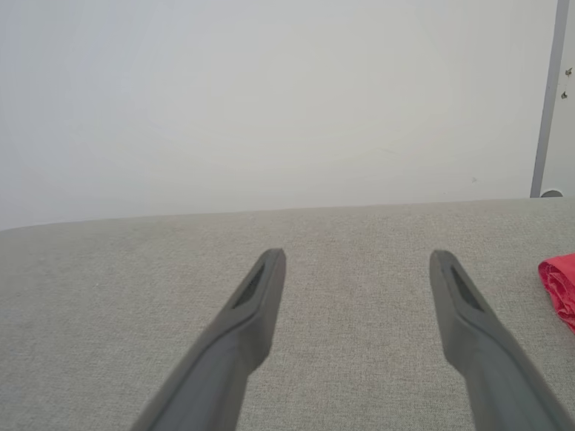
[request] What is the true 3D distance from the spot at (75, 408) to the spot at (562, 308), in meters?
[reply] 0.377
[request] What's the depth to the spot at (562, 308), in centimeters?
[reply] 25.2
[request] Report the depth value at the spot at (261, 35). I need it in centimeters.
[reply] 58.5
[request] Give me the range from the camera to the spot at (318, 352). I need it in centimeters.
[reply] 27.6
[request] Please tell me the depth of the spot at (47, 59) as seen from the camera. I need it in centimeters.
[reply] 69.7
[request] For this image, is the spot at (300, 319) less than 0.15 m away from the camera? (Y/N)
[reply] N
